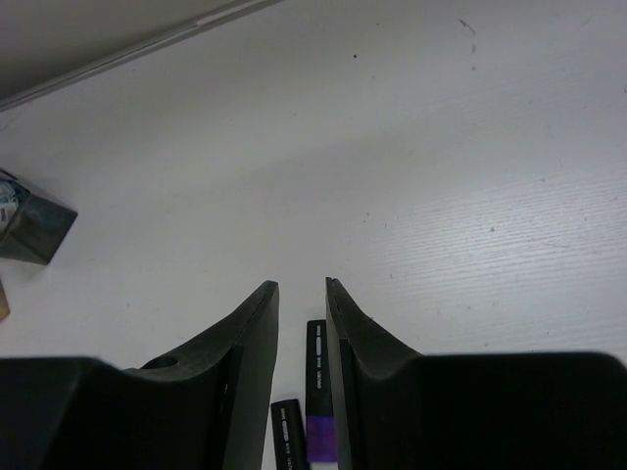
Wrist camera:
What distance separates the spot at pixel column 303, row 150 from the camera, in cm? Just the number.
38.0
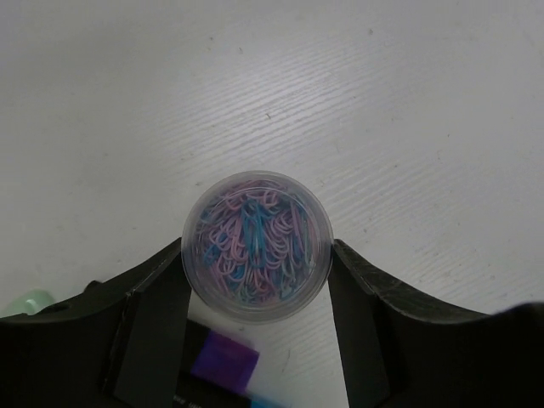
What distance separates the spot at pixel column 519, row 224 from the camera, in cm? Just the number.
21.2
